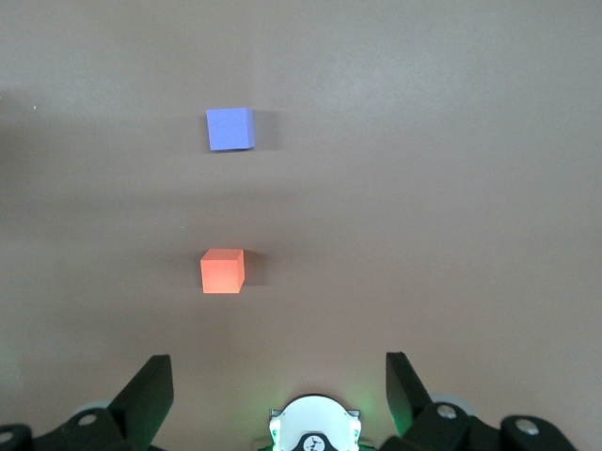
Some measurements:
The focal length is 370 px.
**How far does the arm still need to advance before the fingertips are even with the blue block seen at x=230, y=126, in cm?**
The blue block seen at x=230, y=126 is 40.5 centimeters ahead.

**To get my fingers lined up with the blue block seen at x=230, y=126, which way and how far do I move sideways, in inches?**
About 3.7 inches to the left, I think.

